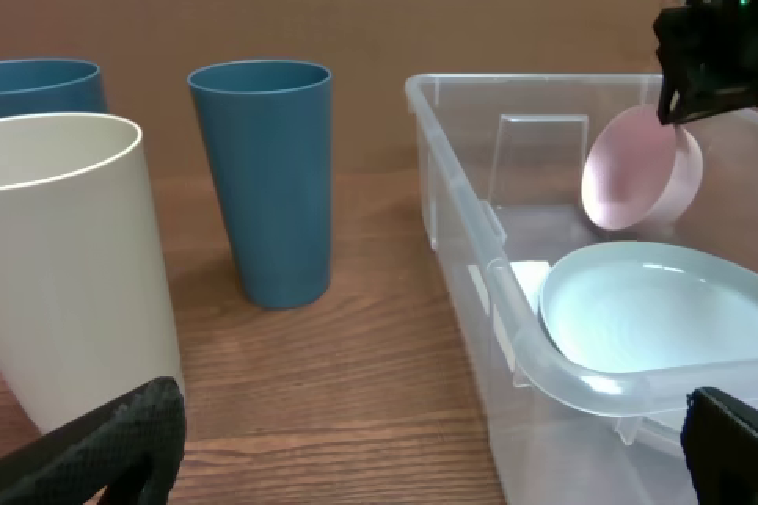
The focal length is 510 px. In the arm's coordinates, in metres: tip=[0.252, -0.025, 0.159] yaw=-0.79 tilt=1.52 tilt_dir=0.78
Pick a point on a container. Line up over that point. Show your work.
Container: pixel (468, 239)
Where the gripper would land: below the picture
Gap right in the picture ~ 0.016 m
Gap up in the picture ~ 0.135 m
Picture right, in the arm's axes = (cos(yaw), sin(yaw)) = (cos(-0.79), sin(-0.79)) = (0.704, -0.710)
Picture up, in the arm's axes = (-sin(yaw), cos(yaw)) = (0.710, 0.704)
Move = gap right * picture right + gap up * picture up = 0.016 * (0.704, -0.710) + 0.135 * (0.710, 0.704) = (0.107, 0.084) m
Goal = tip + move = (0.252, -0.025) + (0.107, 0.084) = (0.359, 0.059) m
Distance to move = sqrt(0.107**2 + 0.084**2) = 0.136 m
Lined up to begin with (within 0.02 m)? 0.136 >= 0.02, so no
